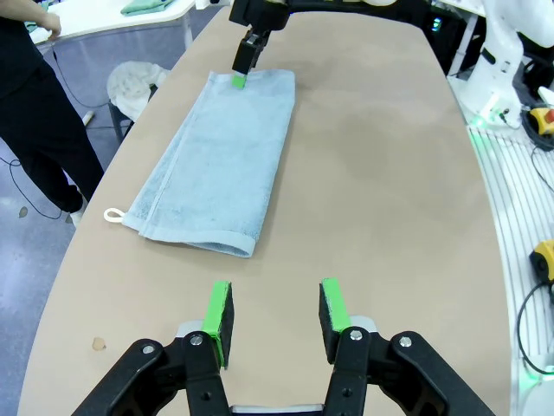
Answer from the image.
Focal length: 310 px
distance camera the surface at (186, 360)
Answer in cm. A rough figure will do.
9
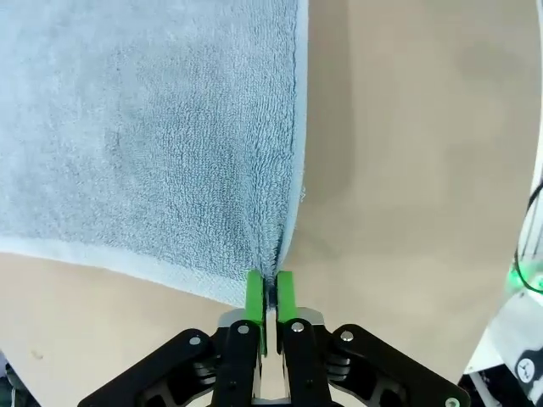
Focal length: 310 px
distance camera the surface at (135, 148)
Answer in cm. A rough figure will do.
17
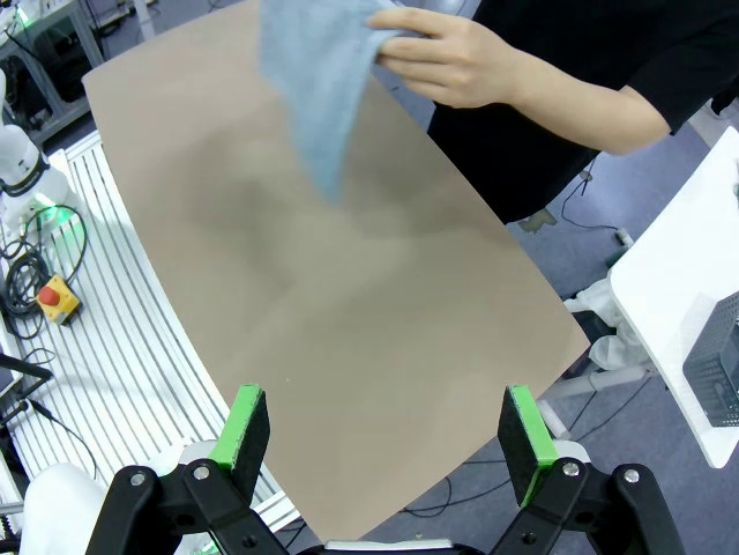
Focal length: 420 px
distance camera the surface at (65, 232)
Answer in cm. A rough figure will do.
80
